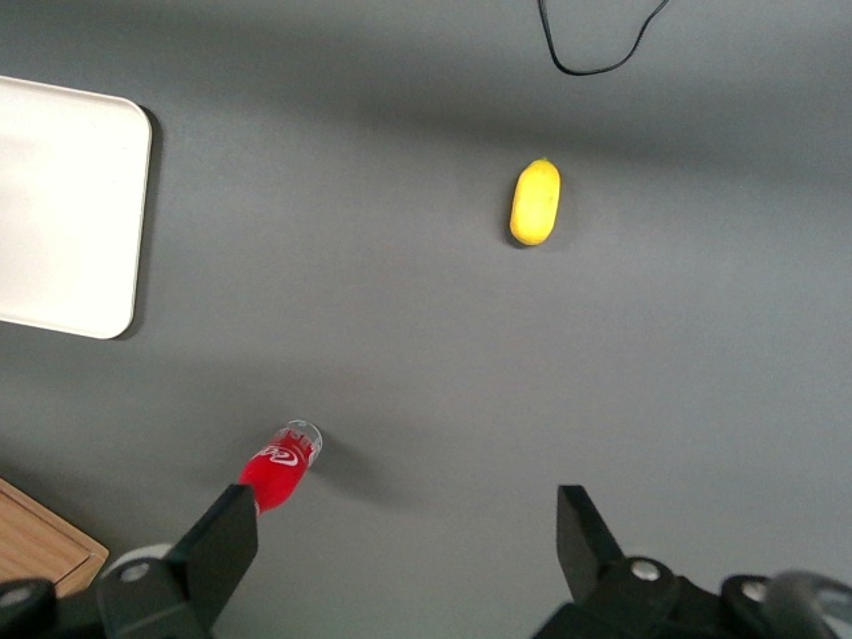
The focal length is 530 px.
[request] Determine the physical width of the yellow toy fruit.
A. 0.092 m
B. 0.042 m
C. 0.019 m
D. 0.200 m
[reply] B. 0.042 m
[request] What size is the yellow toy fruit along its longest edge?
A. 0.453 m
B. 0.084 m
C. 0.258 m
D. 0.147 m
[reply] B. 0.084 m
